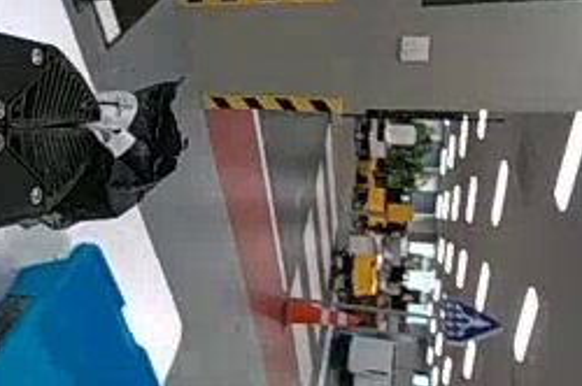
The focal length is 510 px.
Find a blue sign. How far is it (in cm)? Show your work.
Pixel: (471, 324)
Edges: (443, 320), (494, 320)
Apparent span = 494 - 443 = 51 px
Real span ≈ 41.9 cm
Depth = focal length × real span / apparent span = 510 × 41.9 / 51 = 419.0 cm
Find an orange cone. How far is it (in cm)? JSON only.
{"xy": [306, 312], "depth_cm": 484.8}
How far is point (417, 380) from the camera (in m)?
7.60
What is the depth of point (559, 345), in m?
4.55
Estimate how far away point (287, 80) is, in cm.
264.6
